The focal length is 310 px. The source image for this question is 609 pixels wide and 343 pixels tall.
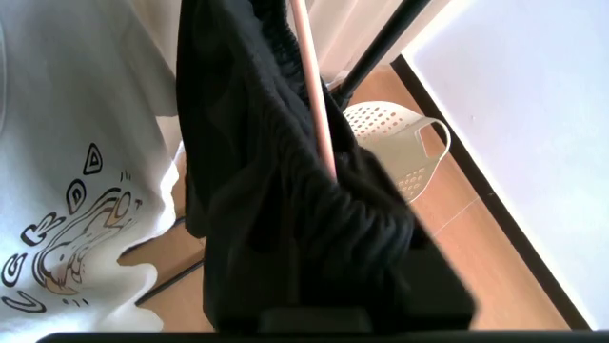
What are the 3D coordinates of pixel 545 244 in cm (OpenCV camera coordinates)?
(107.0, 31.9, 133.2)

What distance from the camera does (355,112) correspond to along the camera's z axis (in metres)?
1.132

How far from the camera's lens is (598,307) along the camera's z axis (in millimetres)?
1261

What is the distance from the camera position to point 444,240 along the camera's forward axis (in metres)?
1.385

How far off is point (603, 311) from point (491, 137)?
32.76 inches

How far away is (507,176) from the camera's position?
135.0cm

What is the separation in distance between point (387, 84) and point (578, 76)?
716mm

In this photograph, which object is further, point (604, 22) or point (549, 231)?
point (549, 231)

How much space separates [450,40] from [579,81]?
48.2 cm

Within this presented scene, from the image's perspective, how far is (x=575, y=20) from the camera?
0.949m

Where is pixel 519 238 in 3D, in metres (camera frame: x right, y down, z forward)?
(1.005, 0.310, 1.406)

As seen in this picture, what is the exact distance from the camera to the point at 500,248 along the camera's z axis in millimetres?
1423

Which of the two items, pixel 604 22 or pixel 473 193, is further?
pixel 473 193

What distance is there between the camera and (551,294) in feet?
4.505

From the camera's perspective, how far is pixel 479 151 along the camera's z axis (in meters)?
1.409

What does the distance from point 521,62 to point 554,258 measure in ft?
2.828

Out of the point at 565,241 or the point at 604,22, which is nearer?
the point at 604,22

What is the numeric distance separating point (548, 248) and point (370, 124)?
3.181 ft

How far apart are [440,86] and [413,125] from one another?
0.435 m

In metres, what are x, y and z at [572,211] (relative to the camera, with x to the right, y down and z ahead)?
(1.054, 0.157, 1.183)

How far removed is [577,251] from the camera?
1.232 m
